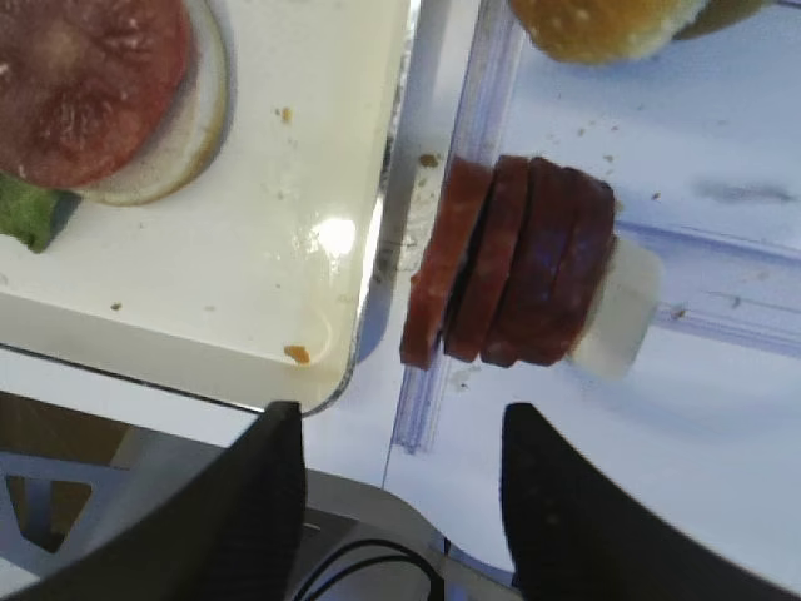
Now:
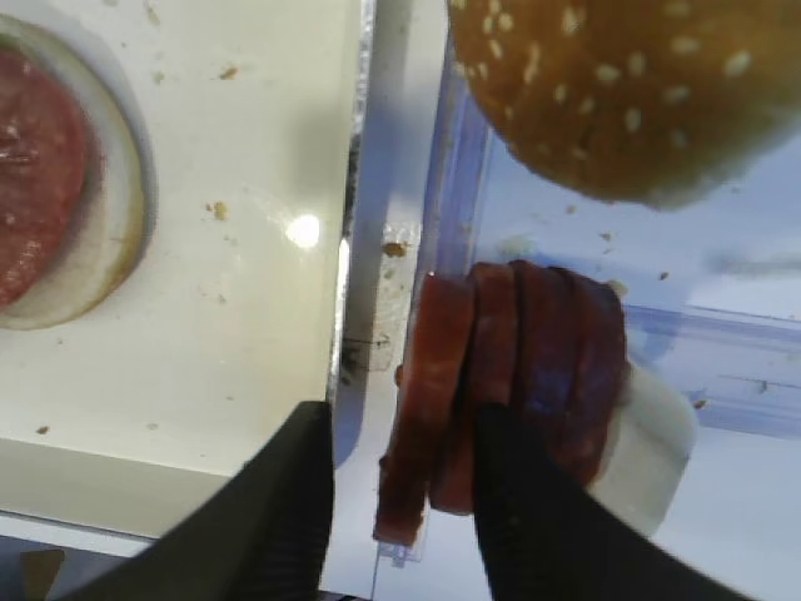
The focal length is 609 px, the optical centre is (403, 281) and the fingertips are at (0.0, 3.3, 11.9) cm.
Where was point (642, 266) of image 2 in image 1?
[639, 186]
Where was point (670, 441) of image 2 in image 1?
[643, 293]
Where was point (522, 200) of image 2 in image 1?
[540, 122]
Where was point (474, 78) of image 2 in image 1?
out of view
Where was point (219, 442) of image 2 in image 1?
[265, 327]
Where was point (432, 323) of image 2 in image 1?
[458, 181]
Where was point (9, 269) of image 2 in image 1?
[118, 140]
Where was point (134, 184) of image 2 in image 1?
[221, 83]
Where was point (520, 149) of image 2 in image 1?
[539, 32]
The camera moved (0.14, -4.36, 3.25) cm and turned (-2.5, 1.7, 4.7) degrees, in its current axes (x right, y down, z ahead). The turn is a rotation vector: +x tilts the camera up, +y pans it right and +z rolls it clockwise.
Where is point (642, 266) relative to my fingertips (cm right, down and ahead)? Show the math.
Same point in image 1: (639, 186)
Lens distortion: small
Without the rotation = (639, 186) rotated by (2.5, -1.7, -4.7) degrees = (611, 141)
Disparity in y = 141 - 266 = -125 px
Pixels from centre = 141 - 281 = -140 px
Depth = (focal length * move down - pixels from centre * move ahead) / disparity = (609 * (-4.36) - (-140) * 3.25) / (-125) = (-2655.24 - (-455)) / (-125) = -2200.24 / (-125) = 17.6 cm
Right of the camera = (x - centre x) * depth / focal length = (642 - 403) * 17.6 / 609 = 6.9 cm
Down from the camera = (y - centre y) * depth / focal length = (266 - 281) * 17.6 / 609 = -0.4 cm
Offset = (right, down, depth) - fingertips = (6.9, -0.4, 17.6) - (0.0, 3.3, 11.9) = (6.9, -3.7, 5.7) cm
Between the fingers? no
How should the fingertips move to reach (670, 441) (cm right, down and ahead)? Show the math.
Same point in image 1: (643, 293)
Lens distortion: small
Without the rotation = (643, 293) rotated by (2.5, -1.7, -4.7) degrees = (622, 248)
Disparity in y = 248 - 441 = -193 px
Pixels from centre = 248 - 281 = -33 px
Depth = (focal length * move down - pixels from centre * move ahead) / disparity = (609 * (-4.36) - (-33) * 3.25) / (-193) = (-2655.24 - (-107.25)) / (-193) = -2547.99 / (-193) = 13.2 cm
Right of the camera = (x - centre x) * depth / focal length = (670 - 403) * 13.2 / 609 = 5.8 cm
Down from the camera = (y - centre y) * depth / focal length = (441 - 281) * 13.2 / 609 = 3.5 cm
Offset = (right, down, depth) - fingertips = (5.8, 3.5, 13.2) - (0.0, 3.3, 11.9) = (5.8, 0.2, 1.3) cm
Between the fingers? no
